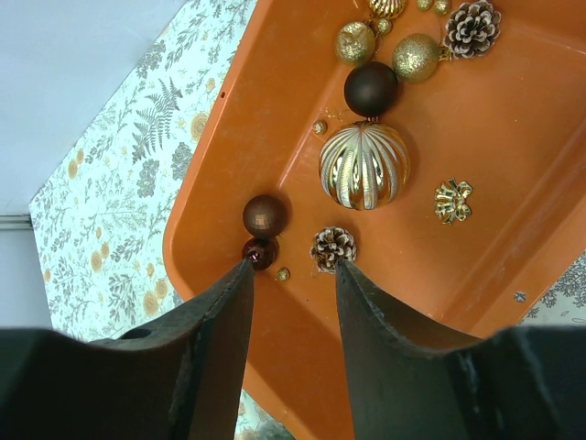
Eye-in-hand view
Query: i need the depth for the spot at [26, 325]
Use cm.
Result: 81.1 cm or so.
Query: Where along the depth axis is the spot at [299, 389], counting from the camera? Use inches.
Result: It's about 11.8 in away.
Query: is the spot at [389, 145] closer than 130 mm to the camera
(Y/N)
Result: N
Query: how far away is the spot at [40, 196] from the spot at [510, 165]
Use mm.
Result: roughly 919 mm
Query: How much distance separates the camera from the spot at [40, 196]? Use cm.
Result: Around 80.8 cm.
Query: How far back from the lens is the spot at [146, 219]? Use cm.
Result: That's 57.0 cm.
